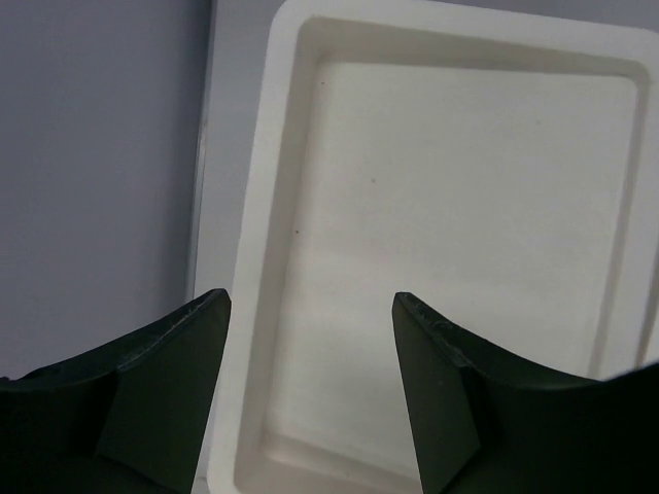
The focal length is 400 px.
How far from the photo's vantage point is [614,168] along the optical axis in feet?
0.659

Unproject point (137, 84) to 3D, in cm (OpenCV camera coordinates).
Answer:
(-19.6, -17.6, 41.5)

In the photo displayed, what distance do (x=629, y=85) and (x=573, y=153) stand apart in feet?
0.132

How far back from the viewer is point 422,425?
4.27 inches

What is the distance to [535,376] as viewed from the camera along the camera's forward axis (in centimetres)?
7.1

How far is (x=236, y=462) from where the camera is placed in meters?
0.211

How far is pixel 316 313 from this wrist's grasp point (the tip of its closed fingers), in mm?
86

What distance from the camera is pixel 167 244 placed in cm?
49.2

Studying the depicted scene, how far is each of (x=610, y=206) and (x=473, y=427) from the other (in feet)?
0.603

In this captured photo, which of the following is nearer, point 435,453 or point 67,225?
point 435,453

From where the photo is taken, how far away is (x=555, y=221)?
0.682 ft

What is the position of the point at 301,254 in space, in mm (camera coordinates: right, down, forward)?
(-14, 1, 230)

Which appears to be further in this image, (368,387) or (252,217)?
(368,387)

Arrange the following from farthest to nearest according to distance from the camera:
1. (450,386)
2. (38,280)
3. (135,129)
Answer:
1. (135,129)
2. (38,280)
3. (450,386)

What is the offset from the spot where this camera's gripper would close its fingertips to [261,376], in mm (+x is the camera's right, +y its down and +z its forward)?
(-30, 50, 69)

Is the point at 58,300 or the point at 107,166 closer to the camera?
the point at 58,300

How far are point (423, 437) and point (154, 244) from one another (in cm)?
43.3

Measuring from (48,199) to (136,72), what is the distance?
0.167 m

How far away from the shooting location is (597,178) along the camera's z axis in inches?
8.00

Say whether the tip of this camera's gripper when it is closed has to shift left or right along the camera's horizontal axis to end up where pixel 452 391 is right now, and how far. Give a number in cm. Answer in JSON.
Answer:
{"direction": "right", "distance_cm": 3.2}

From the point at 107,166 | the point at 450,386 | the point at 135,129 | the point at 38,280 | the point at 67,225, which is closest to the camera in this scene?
the point at 450,386

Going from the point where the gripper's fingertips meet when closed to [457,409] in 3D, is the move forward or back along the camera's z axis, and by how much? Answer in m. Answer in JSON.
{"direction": "back", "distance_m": 0.069}

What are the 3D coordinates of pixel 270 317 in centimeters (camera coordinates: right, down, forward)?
(-3.0, 3.4, 21.5)

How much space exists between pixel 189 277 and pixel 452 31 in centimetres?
42.2

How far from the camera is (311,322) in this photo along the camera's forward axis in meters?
0.234

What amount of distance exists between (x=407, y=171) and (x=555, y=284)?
0.322ft

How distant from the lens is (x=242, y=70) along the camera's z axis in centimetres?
49.4
